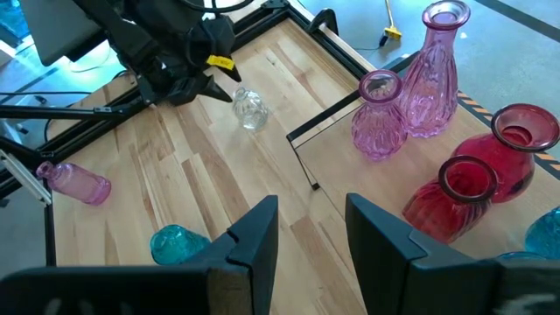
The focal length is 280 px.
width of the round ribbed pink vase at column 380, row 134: 5 cm
